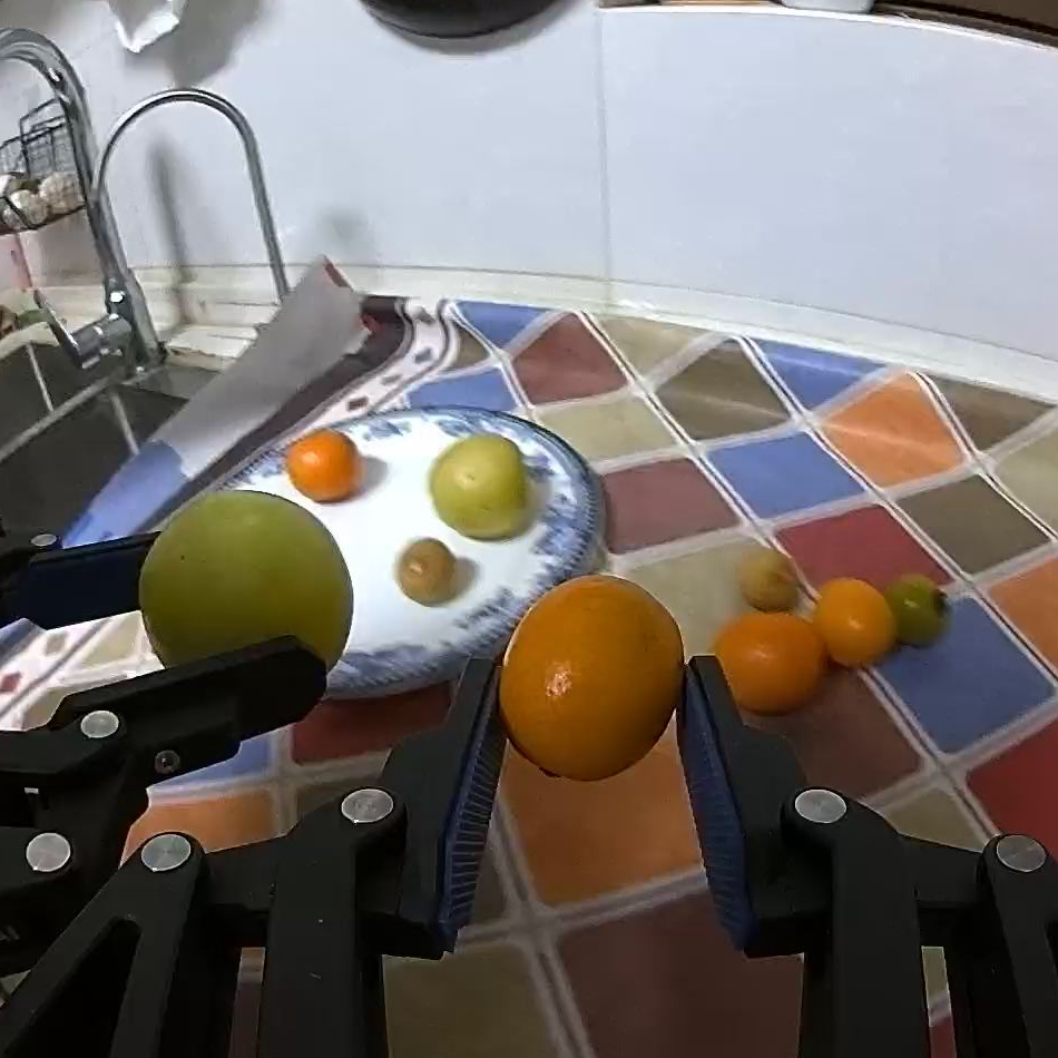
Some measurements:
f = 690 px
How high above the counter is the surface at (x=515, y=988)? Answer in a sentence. The surface at (x=515, y=988) is 0.0 inches above the counter.
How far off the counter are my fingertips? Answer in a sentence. To bring its tips level with the counter, the hand must descend 4.3 inches.
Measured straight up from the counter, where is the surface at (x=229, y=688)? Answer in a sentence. Measured up from the counter, the surface at (x=229, y=688) is at 4.8 inches.
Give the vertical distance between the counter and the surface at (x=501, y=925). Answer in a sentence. Relative to the counter, the height of the surface at (x=501, y=925) is 0.0 inches.
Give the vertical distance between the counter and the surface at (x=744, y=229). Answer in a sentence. Measured up from the counter, the surface at (x=744, y=229) is at 4.2 inches.
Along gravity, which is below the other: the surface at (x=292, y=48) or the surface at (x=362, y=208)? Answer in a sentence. Of the surface at (x=292, y=48) and the surface at (x=362, y=208), the surface at (x=362, y=208) is lower.
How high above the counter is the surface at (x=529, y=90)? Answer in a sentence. Relative to the counter, the height of the surface at (x=529, y=90) is 7.6 inches.
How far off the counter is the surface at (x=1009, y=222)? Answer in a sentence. Measured up from the counter, the surface at (x=1009, y=222) is at 5.5 inches.
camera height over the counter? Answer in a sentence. The camera is 8.5 inches above the counter.
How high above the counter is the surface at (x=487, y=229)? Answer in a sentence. Relative to the counter, the height of the surface at (x=487, y=229) is 3.6 inches.
